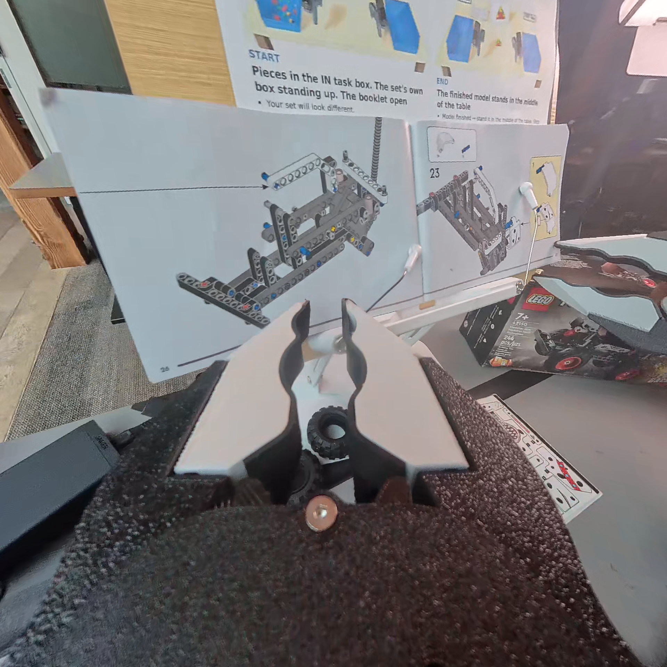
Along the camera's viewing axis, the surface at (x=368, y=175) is 18 cm out.
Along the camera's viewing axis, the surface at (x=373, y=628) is 4 cm out.
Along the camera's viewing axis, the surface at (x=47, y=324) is 142 cm out.
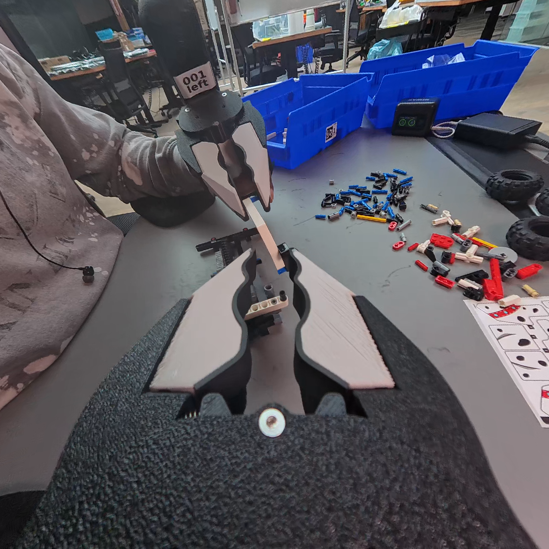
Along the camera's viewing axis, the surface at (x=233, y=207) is 22 cm out.
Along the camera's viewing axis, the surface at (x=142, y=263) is 34 cm out.
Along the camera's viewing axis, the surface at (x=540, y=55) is 320 cm out.
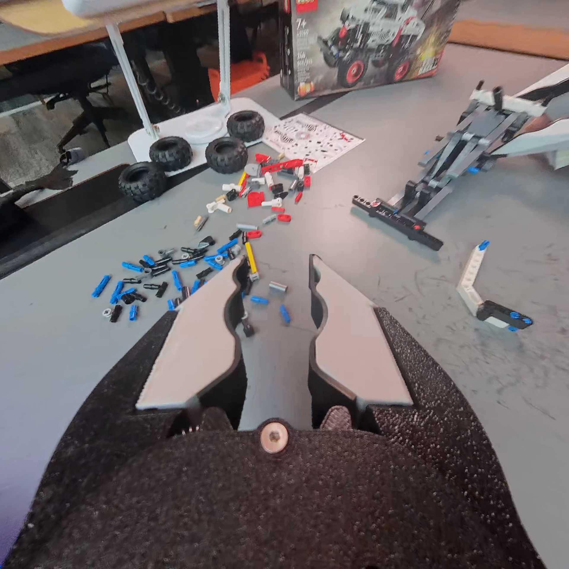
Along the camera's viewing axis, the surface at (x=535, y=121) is 28 cm out.
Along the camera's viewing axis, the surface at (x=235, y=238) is 26 cm out.
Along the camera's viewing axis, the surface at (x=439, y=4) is 36 cm out.
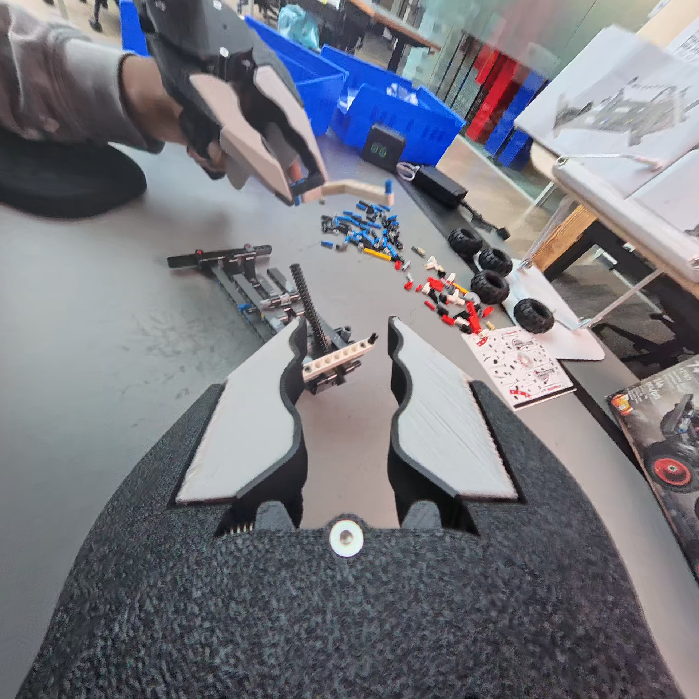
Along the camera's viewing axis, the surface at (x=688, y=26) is 32 cm out.
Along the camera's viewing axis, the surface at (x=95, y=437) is 18 cm out.
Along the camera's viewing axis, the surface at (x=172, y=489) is 6 cm out.
